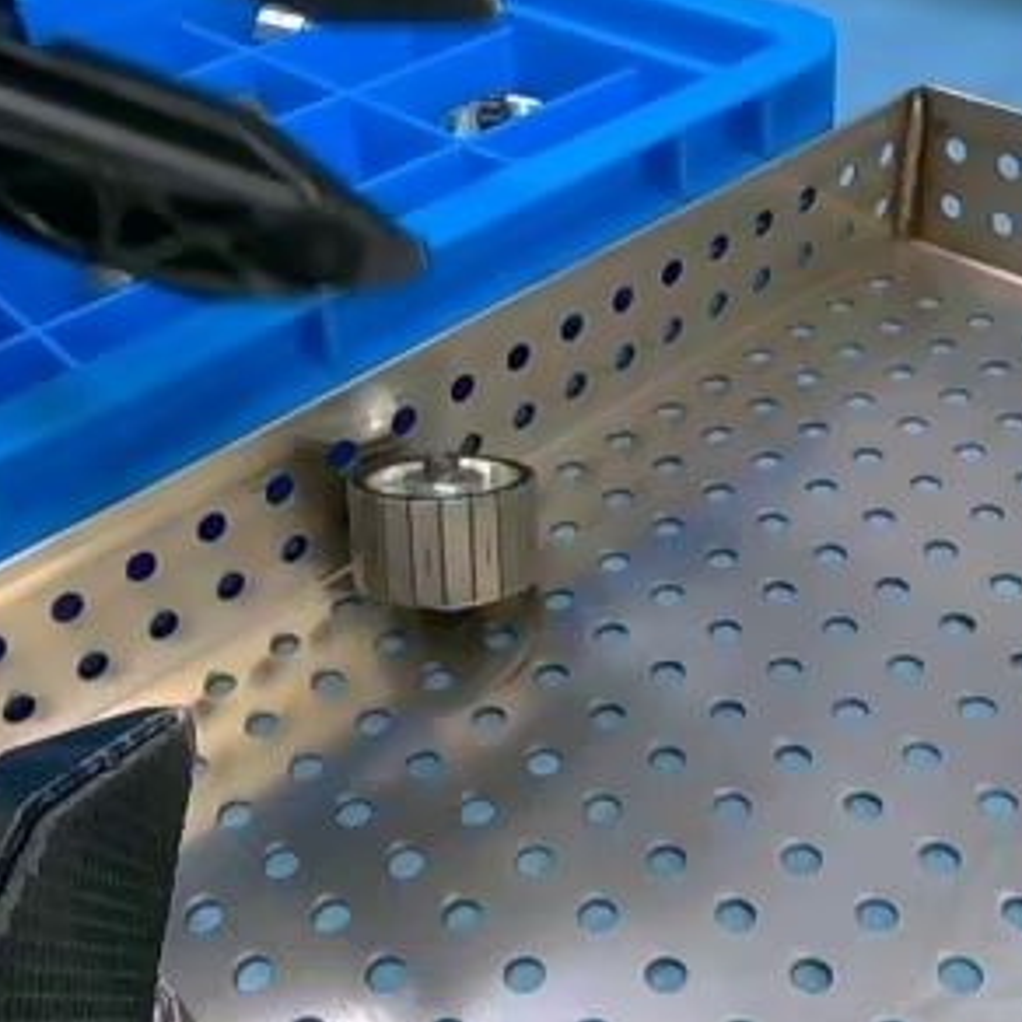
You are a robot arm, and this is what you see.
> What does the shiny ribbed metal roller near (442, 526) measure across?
Just about 0.036 metres.
